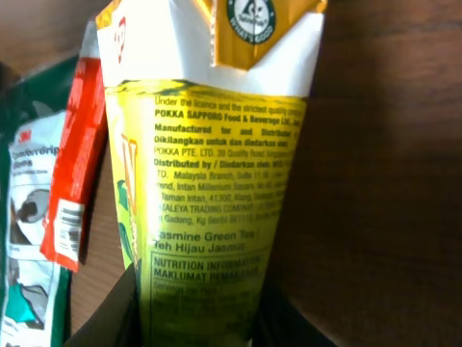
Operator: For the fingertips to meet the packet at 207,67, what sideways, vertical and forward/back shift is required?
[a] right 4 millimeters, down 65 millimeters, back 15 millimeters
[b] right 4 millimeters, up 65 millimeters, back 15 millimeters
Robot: b
